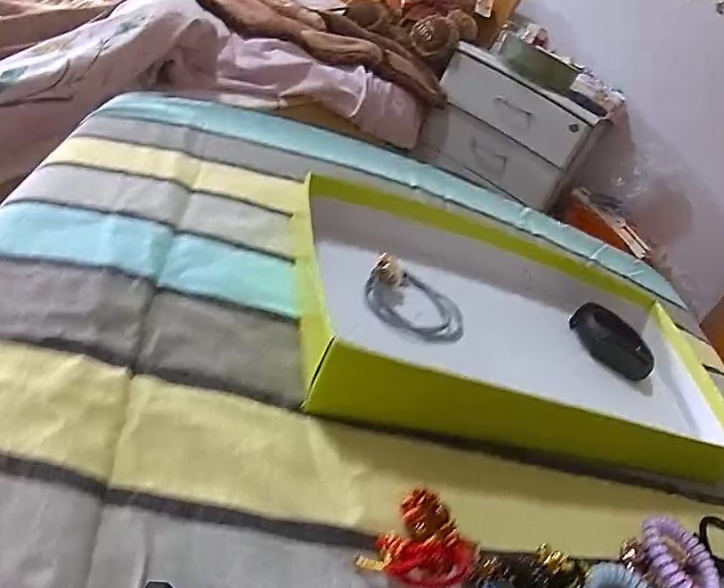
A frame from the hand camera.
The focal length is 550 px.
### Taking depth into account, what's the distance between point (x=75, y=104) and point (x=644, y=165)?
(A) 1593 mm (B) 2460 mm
A

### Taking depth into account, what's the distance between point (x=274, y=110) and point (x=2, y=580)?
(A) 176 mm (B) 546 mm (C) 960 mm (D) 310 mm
C

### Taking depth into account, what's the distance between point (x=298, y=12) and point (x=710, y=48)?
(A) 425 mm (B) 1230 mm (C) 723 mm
B

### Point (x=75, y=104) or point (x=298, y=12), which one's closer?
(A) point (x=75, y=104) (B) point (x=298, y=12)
A

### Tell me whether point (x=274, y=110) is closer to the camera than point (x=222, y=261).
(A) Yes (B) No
B

